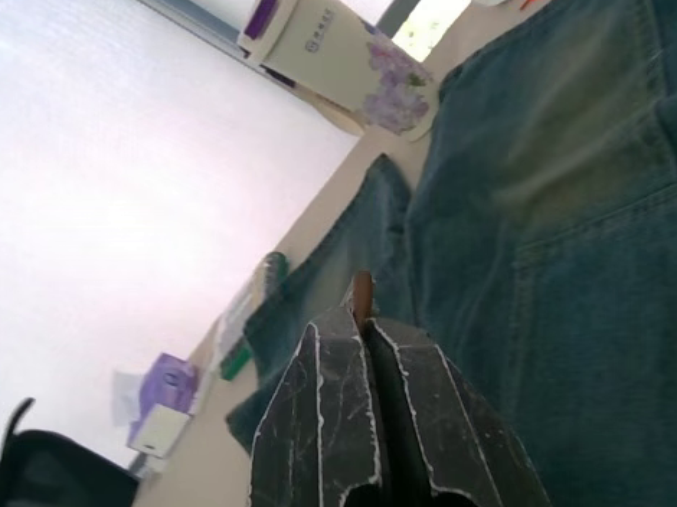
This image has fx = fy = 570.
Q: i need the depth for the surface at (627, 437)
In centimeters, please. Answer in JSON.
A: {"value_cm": 21.8}
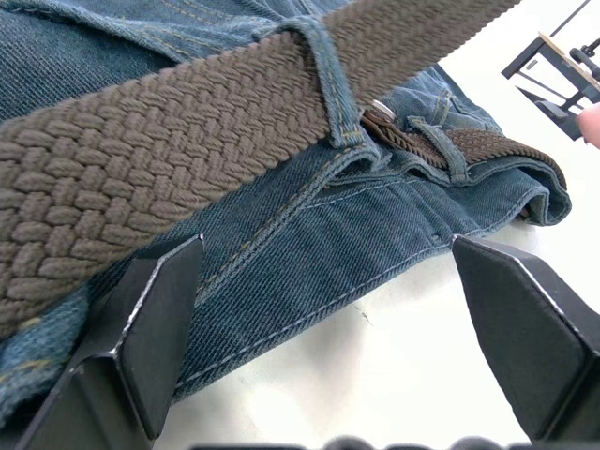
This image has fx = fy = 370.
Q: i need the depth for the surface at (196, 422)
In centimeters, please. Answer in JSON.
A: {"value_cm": 8.5}
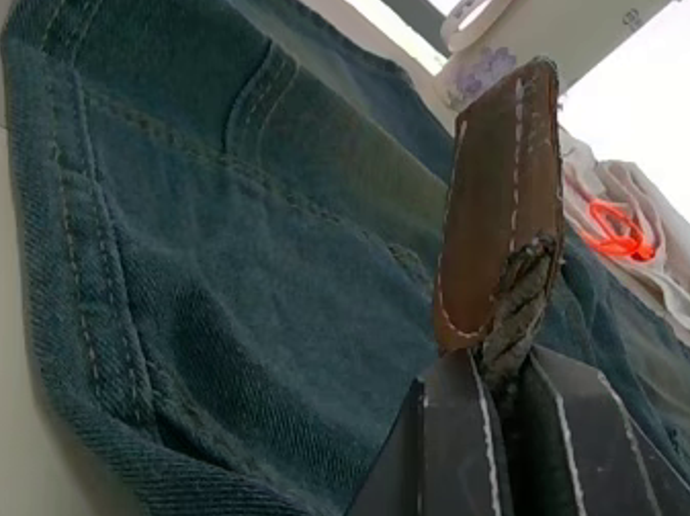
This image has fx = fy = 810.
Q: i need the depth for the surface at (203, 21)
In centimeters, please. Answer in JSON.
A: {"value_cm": 27.4}
